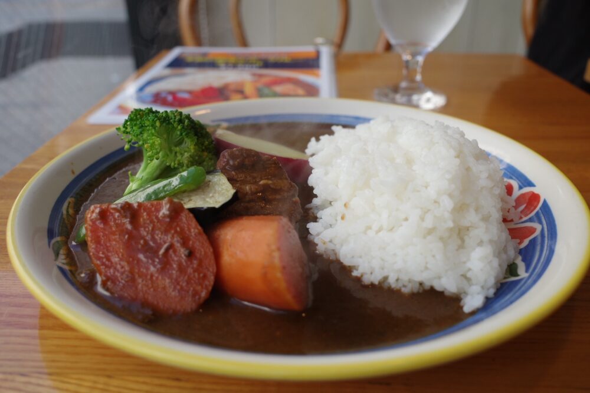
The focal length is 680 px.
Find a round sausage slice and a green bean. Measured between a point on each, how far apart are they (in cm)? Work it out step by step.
Round sausage slice: at (151, 254), depth ≈ 28.1 cm
Green bean: at (159, 190), depth ≈ 31.6 cm
Gap across the image ≈ 2.7 cm
Depth gap = 31.6 - 28.1 = 3.5 cm
Total distance = √(gap across the image² + depth gap²) = √(2.7² + 3.5²) = 4.4 cm
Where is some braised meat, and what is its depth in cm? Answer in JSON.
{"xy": [259, 185], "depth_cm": 33.4}
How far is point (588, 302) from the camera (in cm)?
28.6
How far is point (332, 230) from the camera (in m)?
0.326
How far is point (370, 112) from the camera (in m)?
0.430
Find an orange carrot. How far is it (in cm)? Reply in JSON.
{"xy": [261, 261], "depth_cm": 27.7}
